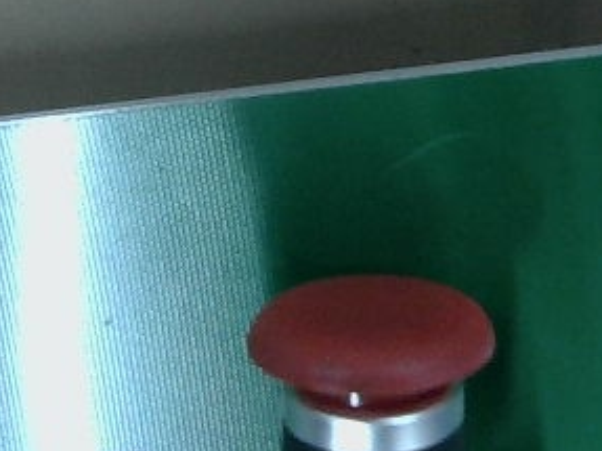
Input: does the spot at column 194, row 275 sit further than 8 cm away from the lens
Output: yes
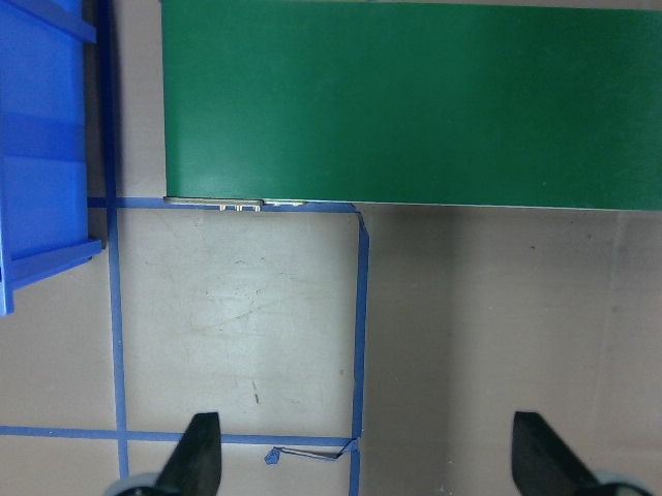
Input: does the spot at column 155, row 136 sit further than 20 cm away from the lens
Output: yes
